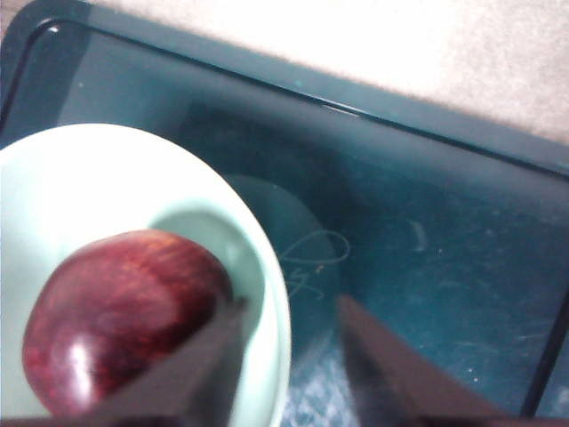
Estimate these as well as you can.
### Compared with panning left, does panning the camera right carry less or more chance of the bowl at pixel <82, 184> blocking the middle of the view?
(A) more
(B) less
(B)

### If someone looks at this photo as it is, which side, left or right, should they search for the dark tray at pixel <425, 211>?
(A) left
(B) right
(B)

